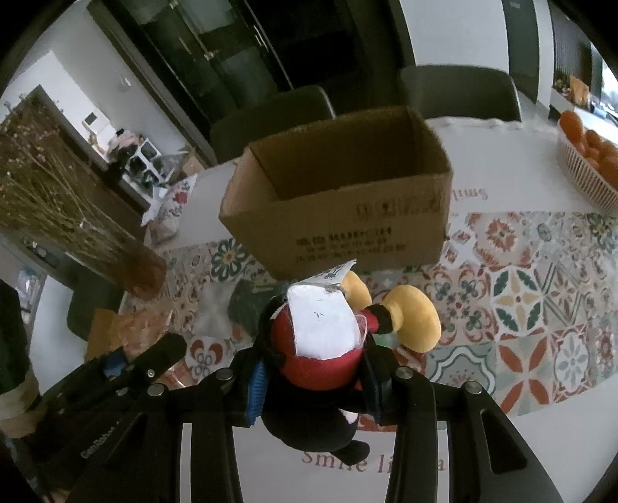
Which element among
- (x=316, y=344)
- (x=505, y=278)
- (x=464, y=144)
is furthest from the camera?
(x=464, y=144)

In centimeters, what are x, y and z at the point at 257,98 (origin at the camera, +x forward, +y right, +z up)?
(124.3, -36.2, 109.9)

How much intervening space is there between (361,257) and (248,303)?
0.163 m

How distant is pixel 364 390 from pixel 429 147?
0.243 meters

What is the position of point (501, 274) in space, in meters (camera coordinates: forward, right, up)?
(0.244, 0.251, -0.011)

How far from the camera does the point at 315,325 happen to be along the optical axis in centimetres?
9.2

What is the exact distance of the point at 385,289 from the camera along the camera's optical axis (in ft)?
0.977

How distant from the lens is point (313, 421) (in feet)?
0.293

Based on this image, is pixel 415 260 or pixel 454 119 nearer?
pixel 415 260

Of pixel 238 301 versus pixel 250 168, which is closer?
pixel 250 168

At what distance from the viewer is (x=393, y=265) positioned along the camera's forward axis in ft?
0.969

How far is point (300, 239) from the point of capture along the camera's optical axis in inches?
10.04

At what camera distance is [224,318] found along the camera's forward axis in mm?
365

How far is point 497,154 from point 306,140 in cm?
37.8

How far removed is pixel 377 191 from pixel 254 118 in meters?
0.534

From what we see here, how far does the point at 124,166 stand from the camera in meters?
1.274

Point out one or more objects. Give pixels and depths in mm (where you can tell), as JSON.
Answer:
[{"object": "patterned runner", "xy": [522, 295]}, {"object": "plush toy", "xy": [320, 364], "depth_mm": 86}]

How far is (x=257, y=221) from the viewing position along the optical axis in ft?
0.760
